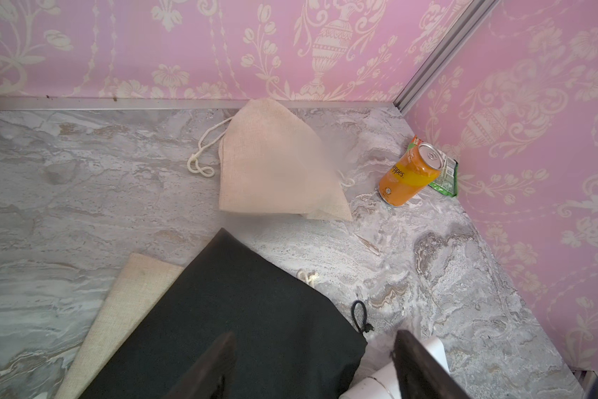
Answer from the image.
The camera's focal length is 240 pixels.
Prompt: Judging by depth from the camera, is the beige pouch @ x=127, y=300 closer or farther than the orange can @ x=409, y=174?
Response: closer

Prompt: what side of the gripper is the beige pouch @ x=127, y=300 on, horizontally speaking, in this image?
Response: left

Prompt: With the beige pouch @ x=127, y=300 as the reference, is the orange can @ x=409, y=174 down or up on screen?
Response: up

Prompt: For the orange can @ x=409, y=174 to end up at the beige pouch @ x=127, y=300, does it shift right or left?
Response: left

